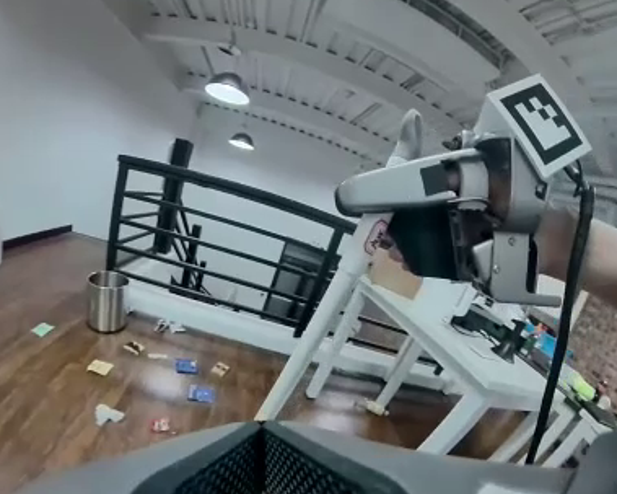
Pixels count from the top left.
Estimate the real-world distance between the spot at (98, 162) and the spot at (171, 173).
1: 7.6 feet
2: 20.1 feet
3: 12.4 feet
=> 1
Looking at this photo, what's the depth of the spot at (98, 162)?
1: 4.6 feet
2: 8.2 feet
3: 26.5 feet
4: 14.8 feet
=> 2
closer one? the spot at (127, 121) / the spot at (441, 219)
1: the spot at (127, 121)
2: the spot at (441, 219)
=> 2
